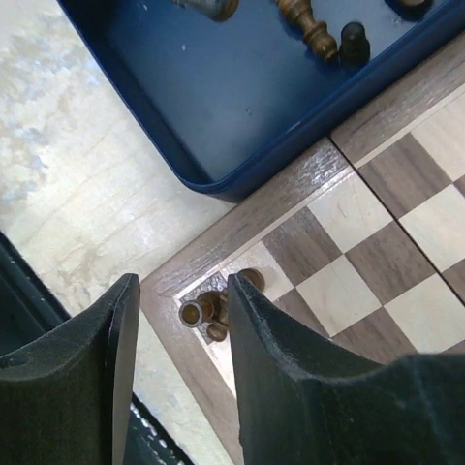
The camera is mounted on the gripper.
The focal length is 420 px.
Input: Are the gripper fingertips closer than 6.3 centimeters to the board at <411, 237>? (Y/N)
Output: N
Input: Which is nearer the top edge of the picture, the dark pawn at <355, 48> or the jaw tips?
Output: the dark pawn at <355, 48>
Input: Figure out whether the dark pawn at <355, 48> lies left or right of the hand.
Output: right
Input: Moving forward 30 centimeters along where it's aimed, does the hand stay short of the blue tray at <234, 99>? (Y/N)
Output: N
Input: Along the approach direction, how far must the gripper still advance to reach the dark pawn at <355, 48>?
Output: 0.130 meters
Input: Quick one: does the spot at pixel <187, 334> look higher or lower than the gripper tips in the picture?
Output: lower
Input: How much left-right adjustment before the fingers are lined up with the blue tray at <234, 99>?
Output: right: 0.031 meters
